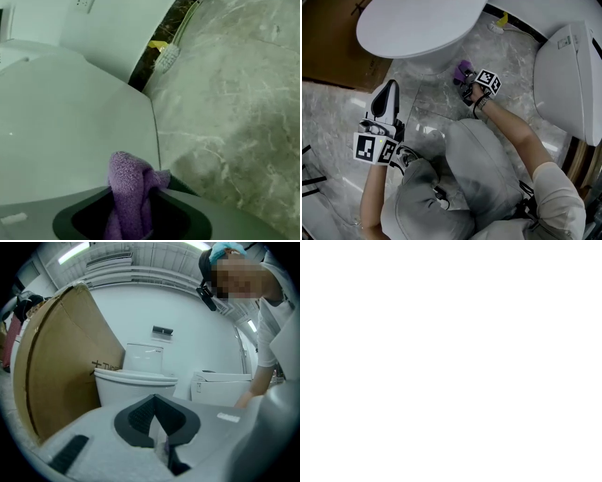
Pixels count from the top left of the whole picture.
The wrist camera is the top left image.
**Question:** depth from camera for the purple cloth at [130, 195]
Give it in meters.
**Answer:** 0.071 m.

**Question:** camera to the point at [186, 114] distance pls
Give it in meters.
**Answer:** 0.218 m.

**Question:** Need depth of the toilet at [49, 136] from the camera. Give it in meters.
**Answer:** 0.122 m.

**Question:** What is the distance between the toilet at [49, 136] and the purple cloth at [130, 195], measured point to point, in meters?
**Answer:** 0.154 m.

**Question:** Any idea how far the point at [199, 181] is from the point at [178, 158], in meters?
**Answer:** 0.060 m.

**Question:** How far do you reckon the point at [211, 174] is from the point at [109, 139], in meters?
**Answer:** 0.177 m.

